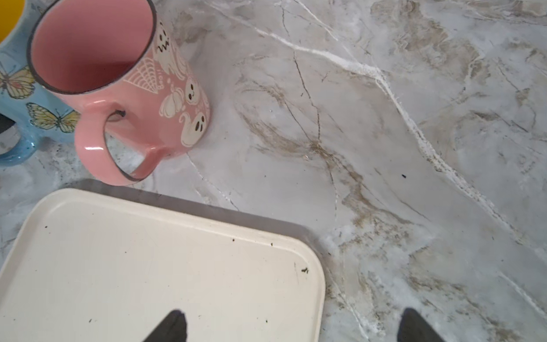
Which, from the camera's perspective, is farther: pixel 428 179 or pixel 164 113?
pixel 428 179

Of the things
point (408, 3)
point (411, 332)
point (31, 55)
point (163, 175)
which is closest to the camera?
point (411, 332)

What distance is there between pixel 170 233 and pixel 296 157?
12.9 centimetres

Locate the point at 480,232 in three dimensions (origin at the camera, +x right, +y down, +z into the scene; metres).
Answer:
(0.174, 0.048, 0.241)

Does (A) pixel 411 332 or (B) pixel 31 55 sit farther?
(B) pixel 31 55

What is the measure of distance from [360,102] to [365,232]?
0.120m

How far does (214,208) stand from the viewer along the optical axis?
10.88 inches

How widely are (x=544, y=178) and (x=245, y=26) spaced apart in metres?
0.327

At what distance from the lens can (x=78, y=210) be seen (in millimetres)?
289

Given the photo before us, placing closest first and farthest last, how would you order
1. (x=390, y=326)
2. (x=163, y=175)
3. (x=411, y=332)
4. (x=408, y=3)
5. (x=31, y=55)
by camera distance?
1. (x=411, y=332)
2. (x=31, y=55)
3. (x=390, y=326)
4. (x=163, y=175)
5. (x=408, y=3)

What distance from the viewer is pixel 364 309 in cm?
23.7

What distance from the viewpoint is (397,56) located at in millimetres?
301

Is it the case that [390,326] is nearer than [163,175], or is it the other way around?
[390,326]

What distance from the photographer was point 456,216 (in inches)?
9.73

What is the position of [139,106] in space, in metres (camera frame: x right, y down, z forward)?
(-0.092, -0.042, 0.209)

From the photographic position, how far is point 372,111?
28.6cm

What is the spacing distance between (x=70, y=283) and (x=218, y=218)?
134mm

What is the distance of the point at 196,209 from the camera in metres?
0.278

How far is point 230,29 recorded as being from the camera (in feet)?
1.104

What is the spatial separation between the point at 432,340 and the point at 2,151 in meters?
0.408

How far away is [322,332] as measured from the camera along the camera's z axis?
0.236 m

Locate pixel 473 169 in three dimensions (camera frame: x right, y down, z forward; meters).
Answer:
(0.181, -0.002, 0.257)

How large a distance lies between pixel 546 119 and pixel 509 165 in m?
0.061
